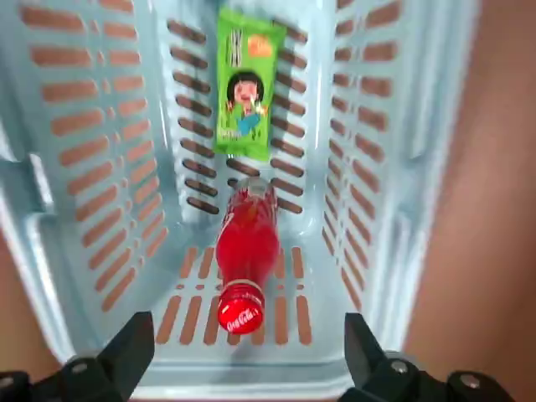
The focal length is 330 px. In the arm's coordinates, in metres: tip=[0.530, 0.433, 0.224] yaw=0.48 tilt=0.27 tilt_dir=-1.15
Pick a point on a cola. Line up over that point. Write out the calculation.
Cola: pixel (244, 252)
Going straight down, the gripper lands at: (261, 209)
Error right in the image ~ -0.010 m
Error up in the image ~ -0.011 m
Image right, in the arm's axes = (cos(yaw), sin(yaw)) = (cos(0.48), sin(0.48)) = (0.887, 0.462)
Image up, in the arm's axes = (-sin(yaw), cos(yaw)) = (-0.462, 0.887)
Move = error right * image right + error up * image up = -0.010 * (0.887, 0.462) + (-0.011) * (-0.462, 0.887) = (-0.004, -0.014) m
Target = tip + move = (0.530, 0.433) + (-0.004, -0.014) = (0.526, 0.419) m
Distance to move = sqrt((-0.004)**2 + (-0.014)**2) = 0.015 m
Lined up before moving (within 0.02 m)? 0.015 < 0.02, so yes
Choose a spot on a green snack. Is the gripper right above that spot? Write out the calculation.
Green snack: pixel (244, 84)
Going straight down, the gripper lands at: (261, 209)
Error right in the image ~ -0.015 m
Error up in the image ~ 0.099 m
Image right, in the arm's axes = (cos(yaw), sin(yaw)) = (cos(0.48), sin(0.48)) = (0.887, 0.462)
Image up, in the arm's axes = (-sin(yaw), cos(yaw)) = (-0.462, 0.887)
Move = error right * image right + error up * image up = -0.015 * (0.887, 0.462) + 0.099 * (-0.462, 0.887) = (-0.059, 0.081) m
Target = tip + move = (0.530, 0.433) + (-0.059, 0.081) = (0.471, 0.514) m
Distance to move = sqrt((-0.059)**2 + 0.081**2) = 0.100 m
Lined up (within 0.02 m)? 0.100 >= 0.02, so no
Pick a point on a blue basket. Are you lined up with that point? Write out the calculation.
Blue basket: pixel (76, 167)
Going straight down, the gripper lands at: (261, 209)
Error right in the image ~ -0.118 m
Error up in the image ~ 0.053 m
Image right, in the arm's axes = (cos(yaw), sin(yaw)) = (cos(0.48), sin(0.48)) = (0.887, 0.462)
Image up, in the arm's axes = (-sin(yaw), cos(yaw)) = (-0.462, 0.887)
Move = error right * image right + error up * image up = -0.118 * (0.887, 0.462) + 0.053 * (-0.462, 0.887) = (-0.129, -0.008) m
Target = tip + move = (0.530, 0.433) + (-0.129, -0.008) = (0.401, 0.425) m
Distance to move = sqrt((-0.129)**2 + (-0.008)**2) = 0.129 m
Lined up (within 0.02 m)? 0.129 >= 0.02, so no
